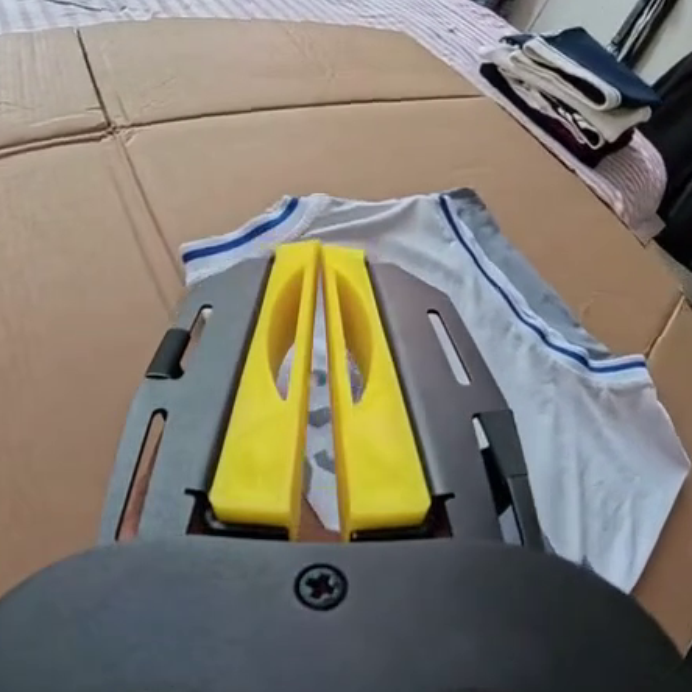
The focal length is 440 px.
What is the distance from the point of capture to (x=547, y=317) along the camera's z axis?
1.864 ft

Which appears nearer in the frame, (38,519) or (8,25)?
(38,519)

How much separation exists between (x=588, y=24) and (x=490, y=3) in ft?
2.04

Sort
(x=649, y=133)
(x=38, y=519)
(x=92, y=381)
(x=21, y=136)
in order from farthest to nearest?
(x=649, y=133) > (x=21, y=136) > (x=92, y=381) > (x=38, y=519)

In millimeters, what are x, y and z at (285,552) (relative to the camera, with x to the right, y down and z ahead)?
(-8, 29, 58)

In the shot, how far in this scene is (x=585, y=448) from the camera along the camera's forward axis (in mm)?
482

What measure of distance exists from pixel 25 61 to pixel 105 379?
0.56 metres

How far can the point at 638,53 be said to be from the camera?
5.875 ft

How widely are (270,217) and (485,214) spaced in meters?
0.35

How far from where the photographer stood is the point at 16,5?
1.871 feet

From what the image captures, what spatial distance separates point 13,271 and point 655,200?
173.1cm

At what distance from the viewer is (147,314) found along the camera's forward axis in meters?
0.39

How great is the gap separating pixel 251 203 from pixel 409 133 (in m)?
0.38

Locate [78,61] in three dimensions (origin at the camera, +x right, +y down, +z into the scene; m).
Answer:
(-0.422, -0.428, 0.504)

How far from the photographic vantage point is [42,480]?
0.29m

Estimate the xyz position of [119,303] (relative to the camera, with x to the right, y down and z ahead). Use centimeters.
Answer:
(-21.5, -3.4, 38.2)

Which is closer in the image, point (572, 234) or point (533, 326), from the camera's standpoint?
point (533, 326)

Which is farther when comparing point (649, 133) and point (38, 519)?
point (649, 133)

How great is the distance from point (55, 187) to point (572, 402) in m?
0.66

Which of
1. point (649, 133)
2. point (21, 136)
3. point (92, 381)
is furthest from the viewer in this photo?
point (649, 133)

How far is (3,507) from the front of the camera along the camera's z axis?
272 mm

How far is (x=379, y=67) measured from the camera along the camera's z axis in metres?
0.82

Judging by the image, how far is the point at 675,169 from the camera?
5.996ft
